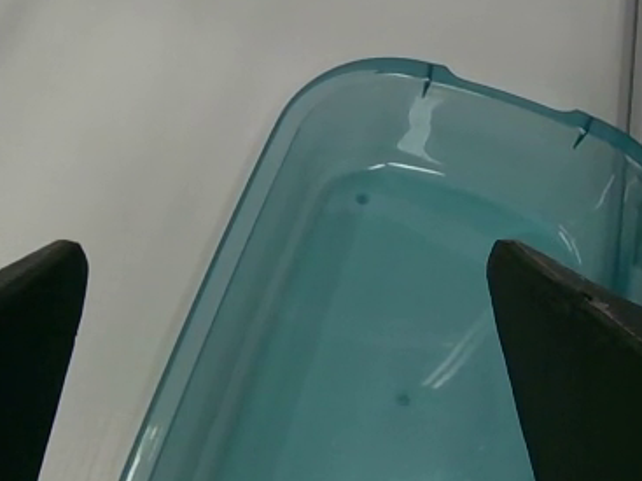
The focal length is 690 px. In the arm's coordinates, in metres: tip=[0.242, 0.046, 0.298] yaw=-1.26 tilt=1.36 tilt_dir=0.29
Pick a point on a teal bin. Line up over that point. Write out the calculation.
Teal bin: at (331, 431)
Where the gripper would land: (256, 424)
Error right in the image ~ 0.044 m
Error up in the image ~ -0.004 m
Image right, in the arm's axes = (cos(yaw), sin(yaw)) = (cos(-1.26), sin(-1.26)) = (0.306, -0.952)
Image up, in the arm's axes = (-sin(yaw), cos(yaw)) = (0.952, 0.306)
Move = error right * image right + error up * image up = 0.044 * (0.306, -0.952) + (-0.004) * (0.952, 0.306) = (0.010, -0.043) m
Goal = tip + move = (0.242, 0.046) + (0.010, -0.043) = (0.252, 0.003) m
Distance to move = sqrt(0.010**2 + (-0.043)**2) = 0.044 m
Lined up already (within 0.02 m)? 0.044 >= 0.02, so no
